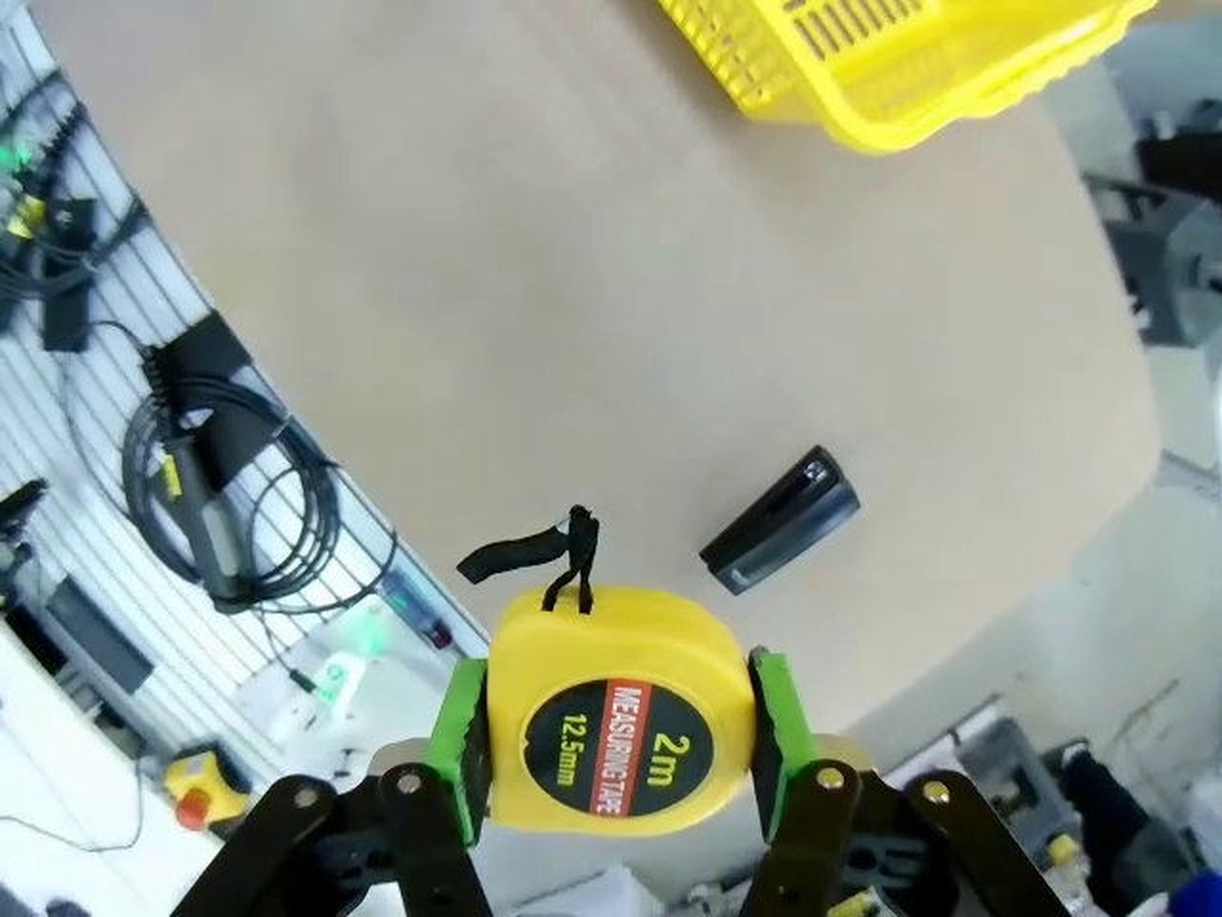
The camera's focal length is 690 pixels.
> Farther one, the tape measure or the stapler?
The stapler
